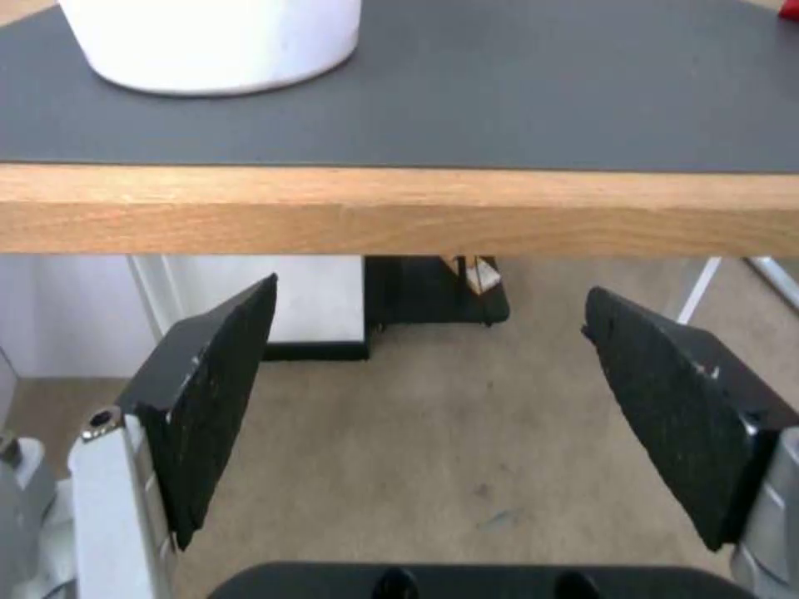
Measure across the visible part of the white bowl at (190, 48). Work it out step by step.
Physical size: about 16.5 cm
Opposite edges: (81, 48), (354, 48)
Size in the image = 354 - 81 = 273 px
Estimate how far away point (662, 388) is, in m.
0.094
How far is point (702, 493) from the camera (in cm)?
8.4
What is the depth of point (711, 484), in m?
0.082
